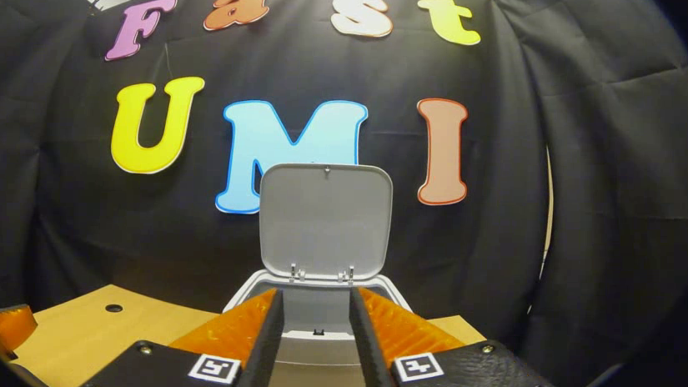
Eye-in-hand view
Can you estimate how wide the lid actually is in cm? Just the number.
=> 19.2
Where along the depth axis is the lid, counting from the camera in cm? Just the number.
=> 37.4
